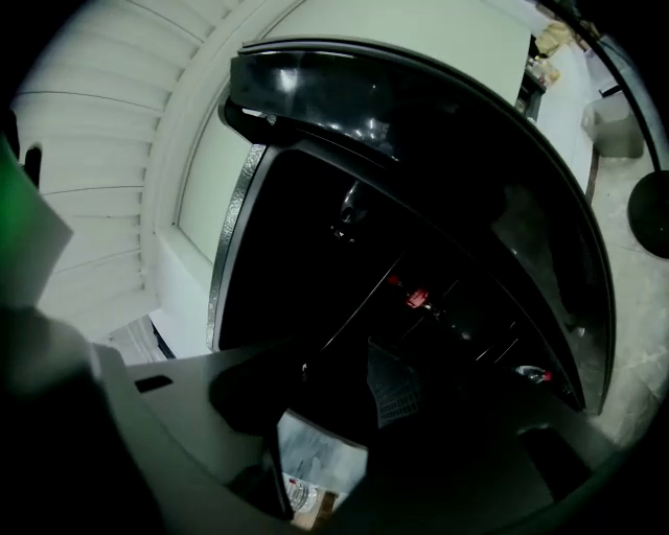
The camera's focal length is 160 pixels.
<question>How far off is pixel (225, 156) from whoever took this picture in cm?</question>
<answer>85.2 cm.</answer>
<question>Estimate depth: pixel (222, 164). [cm]</question>
<answer>87.5 cm.</answer>
<question>camera to pixel (208, 270) distance pls
[cm]</question>
<answer>109.2 cm.</answer>
<question>Estimate the camera's range to pixel (232, 163). [cm]</question>
<answer>84.6 cm.</answer>
